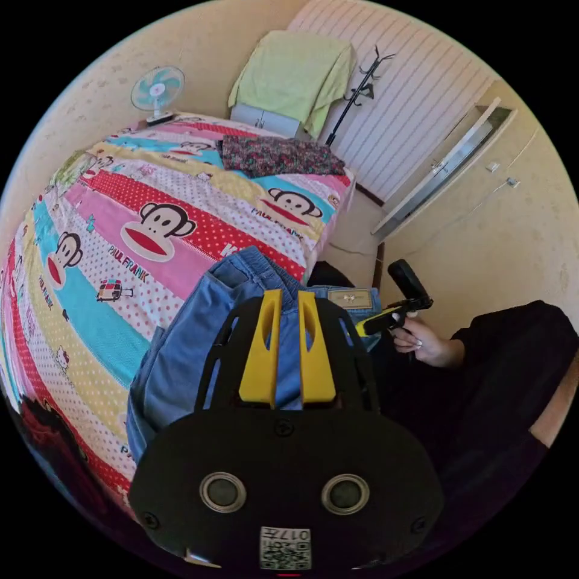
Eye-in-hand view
From the camera's point of view, is the surface at (246, 230) or the surface at (255, 362) farther away? Answer in a sentence.
Answer: That would be the surface at (246, 230).
Could you estimate how far the surface at (265, 220) is from the camera? Tell me briefly.
Answer: 40 centimeters, roughly.
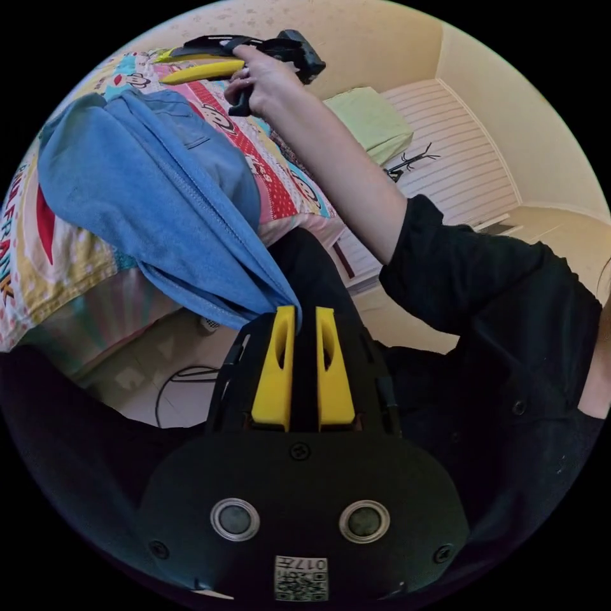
From the camera's point of view, is the surface at (303, 246) or the surface at (301, 289) farther away? Answer in a sentence.
Answer: That would be the surface at (303, 246).
Could you estimate how far the surface at (317, 218) is from the camera? Tell me briefly.
Answer: 53 centimeters, roughly.
